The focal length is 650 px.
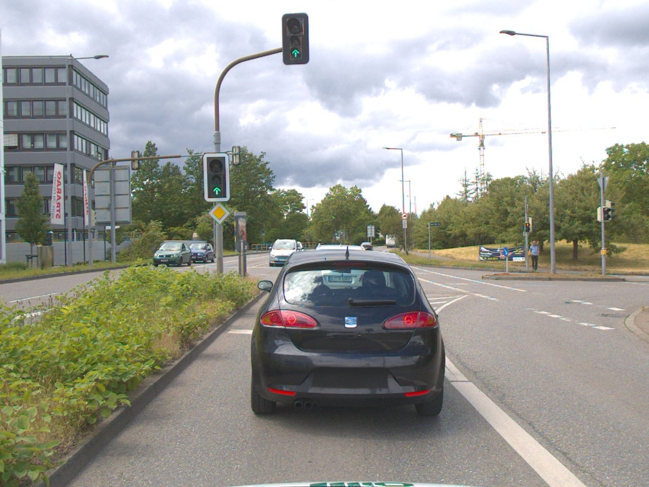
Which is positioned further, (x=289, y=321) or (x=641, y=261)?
(x=641, y=261)

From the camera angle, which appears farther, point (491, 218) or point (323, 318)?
point (491, 218)

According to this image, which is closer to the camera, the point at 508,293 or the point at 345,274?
the point at 345,274

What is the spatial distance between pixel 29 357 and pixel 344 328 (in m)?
2.89

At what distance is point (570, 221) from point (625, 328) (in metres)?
33.4

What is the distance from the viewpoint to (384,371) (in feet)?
17.0

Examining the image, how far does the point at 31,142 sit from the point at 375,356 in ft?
241

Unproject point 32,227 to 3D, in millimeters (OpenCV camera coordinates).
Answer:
(-19634, -1032, 44072)

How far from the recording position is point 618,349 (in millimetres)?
9855

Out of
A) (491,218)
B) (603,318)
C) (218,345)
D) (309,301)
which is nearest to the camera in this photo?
(309,301)

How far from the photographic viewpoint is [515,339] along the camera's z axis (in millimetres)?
10848

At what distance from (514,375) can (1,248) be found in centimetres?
5200

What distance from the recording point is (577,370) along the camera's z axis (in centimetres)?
815

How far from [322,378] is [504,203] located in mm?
49413

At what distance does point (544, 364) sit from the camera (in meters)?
8.63

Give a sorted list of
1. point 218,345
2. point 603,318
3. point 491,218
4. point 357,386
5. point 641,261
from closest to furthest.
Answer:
1. point 357,386
2. point 218,345
3. point 603,318
4. point 641,261
5. point 491,218

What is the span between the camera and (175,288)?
11799 millimetres

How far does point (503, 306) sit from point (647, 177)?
166 ft

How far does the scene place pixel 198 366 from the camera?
8.17 m

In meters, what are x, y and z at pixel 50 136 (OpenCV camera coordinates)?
(-29.39, -10.89, 70.44)

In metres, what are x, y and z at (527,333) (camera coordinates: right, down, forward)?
(3.56, 1.51, 11.50)

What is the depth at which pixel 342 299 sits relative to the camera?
5.86m

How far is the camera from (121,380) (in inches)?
220
